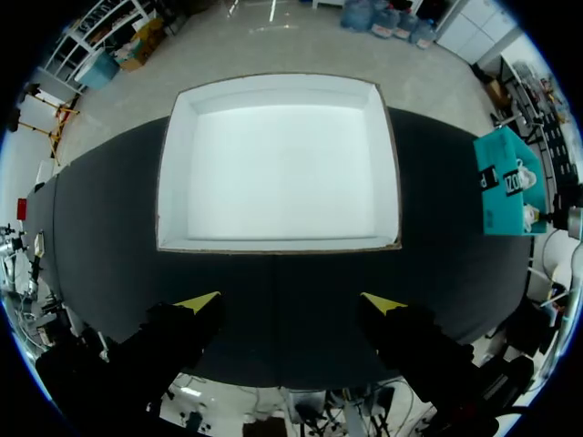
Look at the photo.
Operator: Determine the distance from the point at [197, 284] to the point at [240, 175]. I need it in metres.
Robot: 0.242 m.
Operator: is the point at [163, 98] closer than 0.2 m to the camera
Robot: No.
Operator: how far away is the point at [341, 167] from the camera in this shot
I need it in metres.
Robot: 0.350 m.
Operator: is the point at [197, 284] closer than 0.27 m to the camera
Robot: No.
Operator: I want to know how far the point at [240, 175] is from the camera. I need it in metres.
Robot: 0.351 m.
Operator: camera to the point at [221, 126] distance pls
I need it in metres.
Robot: 0.351 m.
